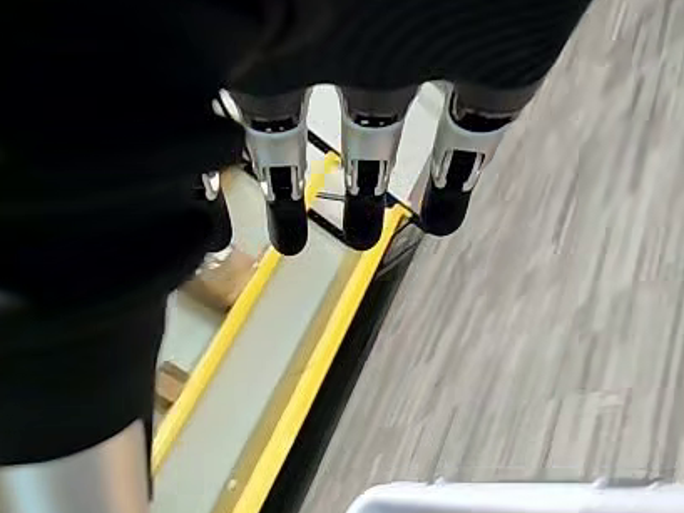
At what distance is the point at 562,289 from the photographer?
0.999m

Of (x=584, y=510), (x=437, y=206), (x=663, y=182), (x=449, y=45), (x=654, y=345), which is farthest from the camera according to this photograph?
(x=663, y=182)

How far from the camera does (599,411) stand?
765 millimetres

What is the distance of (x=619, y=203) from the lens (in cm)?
101.8

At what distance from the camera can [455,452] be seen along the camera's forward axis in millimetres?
967

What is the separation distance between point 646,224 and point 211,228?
3.333ft

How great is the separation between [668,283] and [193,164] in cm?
91.4

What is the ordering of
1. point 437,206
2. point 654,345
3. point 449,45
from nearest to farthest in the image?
point 449,45
point 437,206
point 654,345

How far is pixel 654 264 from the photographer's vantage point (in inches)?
33.76

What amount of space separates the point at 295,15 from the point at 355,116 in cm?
8.7

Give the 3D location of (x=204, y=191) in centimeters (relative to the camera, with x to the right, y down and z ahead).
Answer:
(-1.8, -0.8, 7.1)

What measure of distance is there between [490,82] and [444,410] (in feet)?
3.474

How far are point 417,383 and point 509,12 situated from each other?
1199 mm

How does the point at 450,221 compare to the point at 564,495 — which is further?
the point at 564,495

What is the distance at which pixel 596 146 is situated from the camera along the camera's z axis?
1.195 metres

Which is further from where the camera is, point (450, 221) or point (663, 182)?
point (663, 182)

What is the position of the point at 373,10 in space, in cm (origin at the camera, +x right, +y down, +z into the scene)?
(0.4, -3.1, 7.3)

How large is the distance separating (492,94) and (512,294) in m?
1.067

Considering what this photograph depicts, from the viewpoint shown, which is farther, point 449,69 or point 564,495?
point 564,495

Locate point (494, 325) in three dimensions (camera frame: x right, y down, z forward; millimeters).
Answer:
(322, 146, 1107)

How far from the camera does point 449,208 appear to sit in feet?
0.558

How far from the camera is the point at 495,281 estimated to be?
1202 millimetres

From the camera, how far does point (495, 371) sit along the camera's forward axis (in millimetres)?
1011
